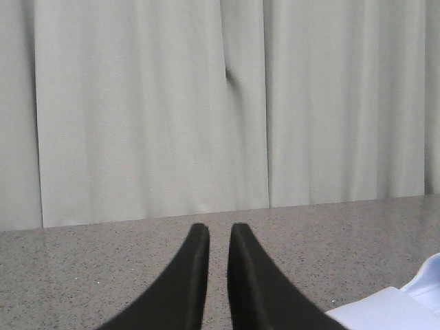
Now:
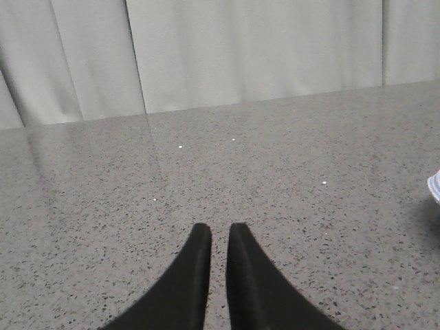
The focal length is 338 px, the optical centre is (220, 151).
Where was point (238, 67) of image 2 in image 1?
[145, 185]
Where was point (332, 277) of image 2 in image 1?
out of view
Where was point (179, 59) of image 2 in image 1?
[85, 177]
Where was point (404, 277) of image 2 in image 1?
out of view
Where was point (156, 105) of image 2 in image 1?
[55, 219]
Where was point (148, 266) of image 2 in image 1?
out of view
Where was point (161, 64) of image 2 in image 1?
[66, 181]
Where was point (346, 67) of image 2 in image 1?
[240, 190]
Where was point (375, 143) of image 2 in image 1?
hidden
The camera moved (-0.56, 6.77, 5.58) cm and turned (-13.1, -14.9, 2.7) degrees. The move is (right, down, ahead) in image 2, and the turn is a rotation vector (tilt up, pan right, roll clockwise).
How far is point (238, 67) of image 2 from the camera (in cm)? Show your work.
Match in image 1: (145, 185)
Lens distortion: small
Without the rotation = (145, 185) rotated by (13.1, 14.9, -2.7) degrees = (234, 108)
Shift in y = 108 - 67 = 41 px
Pixels from centre = 108 - 151 = -43 px
Depth = (focal length * move down - pixels from centre * move ahead) / shift = (338 * 6.77 - (-43) * 5.58) / 41 = (2288.26 - (-239.94)) / 41 = 2528.2 / 41 = 61.7 cm
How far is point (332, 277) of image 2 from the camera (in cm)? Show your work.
Match in image 1: out of view, so can't triangulate
Estimated depth ≈ 21.6 cm
